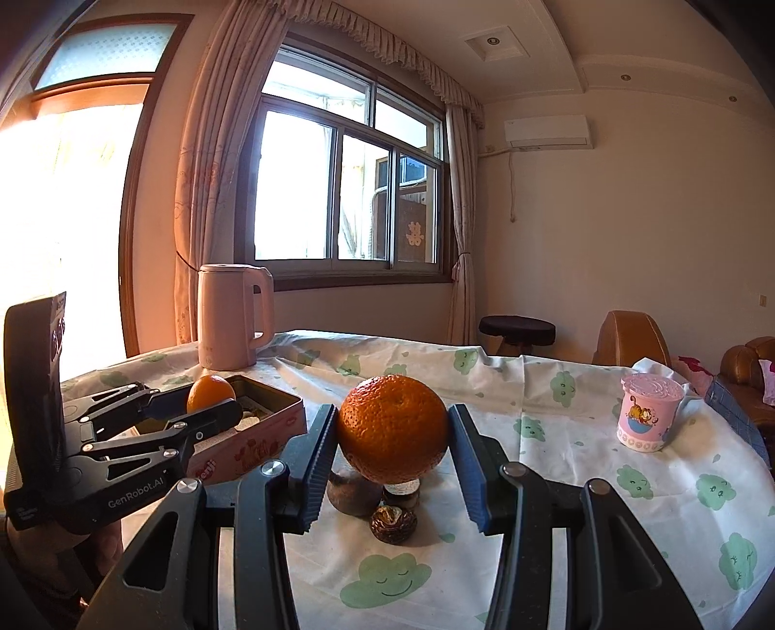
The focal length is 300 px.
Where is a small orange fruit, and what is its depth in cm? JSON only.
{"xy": [394, 425], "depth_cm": 10.1}
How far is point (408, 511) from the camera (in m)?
0.21
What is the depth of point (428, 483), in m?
0.27
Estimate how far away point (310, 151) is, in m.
1.45
